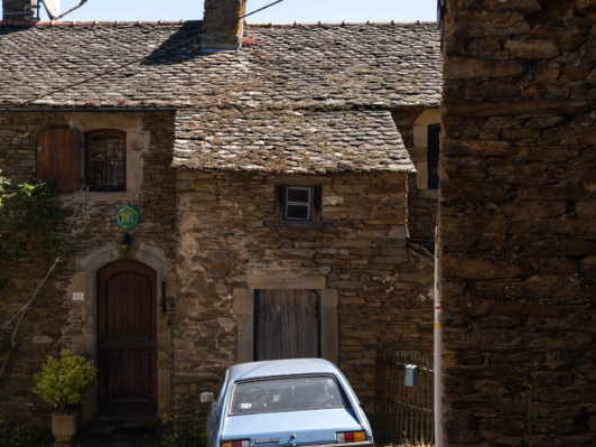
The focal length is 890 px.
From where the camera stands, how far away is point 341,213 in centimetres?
1334

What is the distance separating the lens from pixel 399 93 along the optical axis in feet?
49.0

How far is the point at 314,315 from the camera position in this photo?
13309 millimetres

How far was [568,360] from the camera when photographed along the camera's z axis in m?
5.58

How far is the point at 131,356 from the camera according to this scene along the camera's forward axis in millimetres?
14492

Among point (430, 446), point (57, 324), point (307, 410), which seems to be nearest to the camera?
point (307, 410)

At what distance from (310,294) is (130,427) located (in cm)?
378

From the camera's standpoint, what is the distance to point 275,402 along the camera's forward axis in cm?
927

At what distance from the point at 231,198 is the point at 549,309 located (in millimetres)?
8047

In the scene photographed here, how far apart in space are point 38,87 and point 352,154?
540cm

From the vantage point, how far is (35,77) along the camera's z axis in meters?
15.0

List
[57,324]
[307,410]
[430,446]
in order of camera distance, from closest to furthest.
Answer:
[307,410], [430,446], [57,324]

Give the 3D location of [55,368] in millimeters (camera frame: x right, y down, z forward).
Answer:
(-3733, 2225, 13393)

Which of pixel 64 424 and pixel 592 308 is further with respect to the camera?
pixel 64 424

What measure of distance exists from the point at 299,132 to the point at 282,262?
2111 millimetres

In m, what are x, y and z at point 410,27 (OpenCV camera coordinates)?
(2.13, -3.74, 17.35)

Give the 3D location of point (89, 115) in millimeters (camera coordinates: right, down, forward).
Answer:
(-3406, -1758, 14355)

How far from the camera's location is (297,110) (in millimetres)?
14550

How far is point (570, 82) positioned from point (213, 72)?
34.1ft

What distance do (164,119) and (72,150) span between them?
1.58 metres

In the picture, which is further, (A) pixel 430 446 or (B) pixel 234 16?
(B) pixel 234 16

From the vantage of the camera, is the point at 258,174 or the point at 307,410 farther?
the point at 258,174

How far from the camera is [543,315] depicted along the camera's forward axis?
5.62 meters
